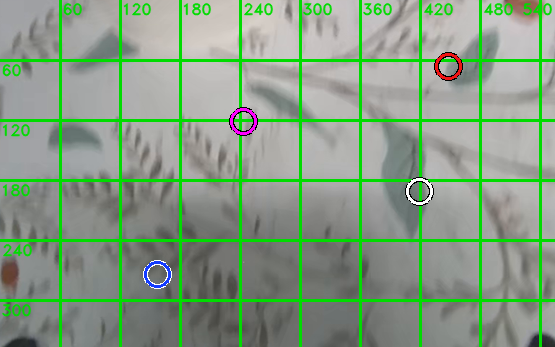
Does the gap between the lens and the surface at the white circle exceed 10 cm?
yes
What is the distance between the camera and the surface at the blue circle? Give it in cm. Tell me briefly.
Somewhere near 16.3 cm.
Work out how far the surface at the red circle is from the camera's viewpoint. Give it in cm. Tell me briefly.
Around 18.1 cm.
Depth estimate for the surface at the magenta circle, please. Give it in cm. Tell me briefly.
About 18.1 cm.
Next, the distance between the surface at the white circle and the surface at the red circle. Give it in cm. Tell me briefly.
Just about 4.9 cm.
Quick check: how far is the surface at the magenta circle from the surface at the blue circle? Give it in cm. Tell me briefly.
Looks like 5.7 cm.
